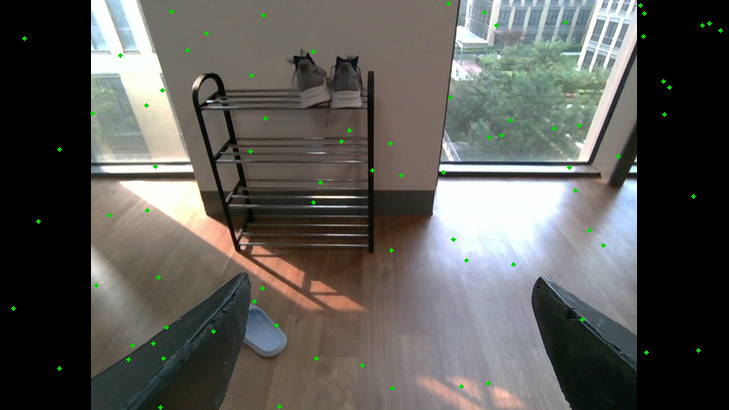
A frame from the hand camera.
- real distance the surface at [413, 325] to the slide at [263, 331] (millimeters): 404
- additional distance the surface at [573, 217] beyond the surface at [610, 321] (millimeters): 1288
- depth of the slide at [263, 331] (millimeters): 900
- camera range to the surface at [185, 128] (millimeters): 1217
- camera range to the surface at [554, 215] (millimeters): 1382
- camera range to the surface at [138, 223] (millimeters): 1323
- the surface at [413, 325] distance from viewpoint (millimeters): 929
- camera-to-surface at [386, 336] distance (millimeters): 898
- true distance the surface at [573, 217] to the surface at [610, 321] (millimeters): 1511
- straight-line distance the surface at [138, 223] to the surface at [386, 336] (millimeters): 1073
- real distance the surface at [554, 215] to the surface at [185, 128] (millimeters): 1469
